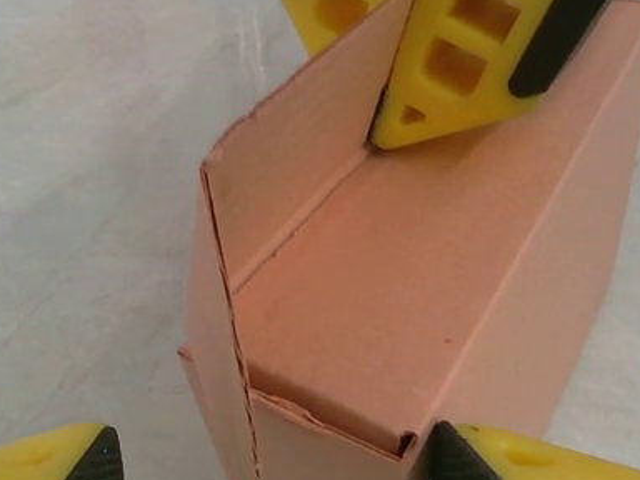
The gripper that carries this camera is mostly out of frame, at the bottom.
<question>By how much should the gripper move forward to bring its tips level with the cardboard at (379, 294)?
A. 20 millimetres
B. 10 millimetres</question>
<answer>A</answer>
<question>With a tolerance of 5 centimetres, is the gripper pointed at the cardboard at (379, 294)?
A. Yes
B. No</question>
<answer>A</answer>
